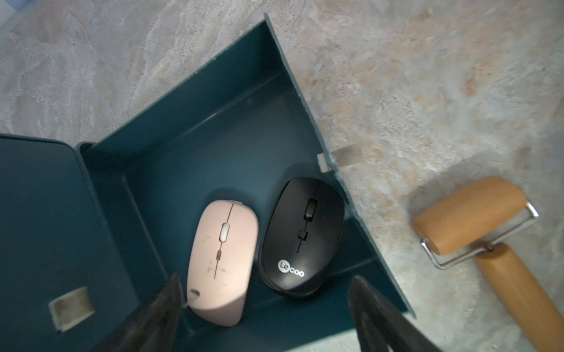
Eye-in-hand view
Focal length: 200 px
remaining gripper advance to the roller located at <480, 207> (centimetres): 4.8
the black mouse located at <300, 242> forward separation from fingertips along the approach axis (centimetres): 5.6
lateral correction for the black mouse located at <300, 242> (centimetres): 2.3 right
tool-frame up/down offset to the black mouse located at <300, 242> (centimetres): 2.6 down
